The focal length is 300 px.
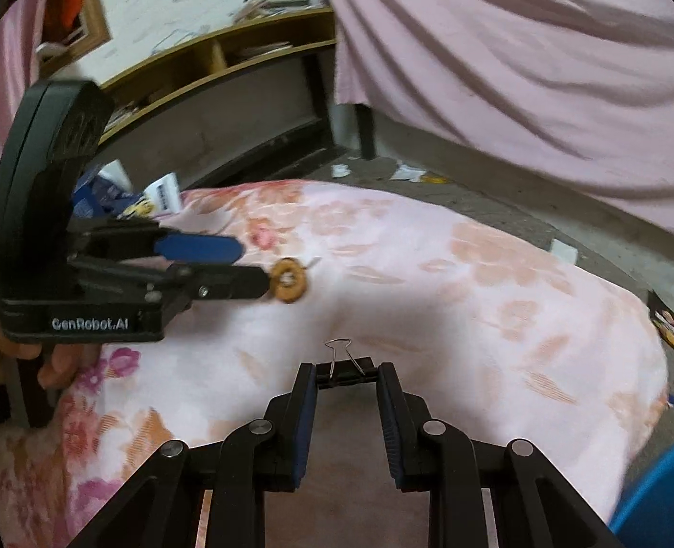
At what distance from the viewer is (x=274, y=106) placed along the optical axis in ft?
3.832

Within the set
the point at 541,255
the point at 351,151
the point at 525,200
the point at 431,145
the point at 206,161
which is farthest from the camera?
the point at 351,151

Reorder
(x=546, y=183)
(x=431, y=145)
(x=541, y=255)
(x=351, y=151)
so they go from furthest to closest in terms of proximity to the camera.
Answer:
(x=351, y=151) → (x=431, y=145) → (x=546, y=183) → (x=541, y=255)

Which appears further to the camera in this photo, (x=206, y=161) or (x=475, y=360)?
(x=206, y=161)

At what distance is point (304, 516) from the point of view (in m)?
0.081

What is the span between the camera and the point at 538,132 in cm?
57.8

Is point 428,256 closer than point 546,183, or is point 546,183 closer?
point 428,256

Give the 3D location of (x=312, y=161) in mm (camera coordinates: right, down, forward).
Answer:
(-119, -541, 1341)

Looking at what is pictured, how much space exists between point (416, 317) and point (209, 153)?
4.040 feet

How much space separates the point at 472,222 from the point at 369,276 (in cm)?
7.4

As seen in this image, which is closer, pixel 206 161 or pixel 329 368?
pixel 329 368

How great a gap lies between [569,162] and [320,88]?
110.8 centimetres

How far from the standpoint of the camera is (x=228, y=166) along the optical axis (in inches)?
44.83

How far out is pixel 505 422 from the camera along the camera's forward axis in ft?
0.305

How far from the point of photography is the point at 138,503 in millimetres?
42

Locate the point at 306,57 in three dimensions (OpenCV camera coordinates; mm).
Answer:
(-144, -1010, 1093)

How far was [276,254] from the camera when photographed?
187mm

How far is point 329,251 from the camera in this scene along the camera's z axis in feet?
0.586

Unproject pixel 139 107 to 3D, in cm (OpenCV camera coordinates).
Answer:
(-59.1, -51.5, 63.2)

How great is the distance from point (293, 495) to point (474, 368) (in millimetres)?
93

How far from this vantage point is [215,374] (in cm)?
13.3

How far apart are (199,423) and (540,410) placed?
15.0 cm

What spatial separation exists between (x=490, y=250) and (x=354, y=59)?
1.015 metres
